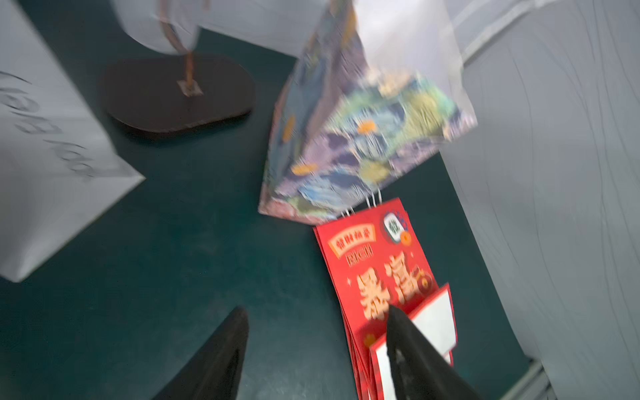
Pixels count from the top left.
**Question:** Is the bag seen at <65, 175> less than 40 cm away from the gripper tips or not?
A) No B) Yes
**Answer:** B)

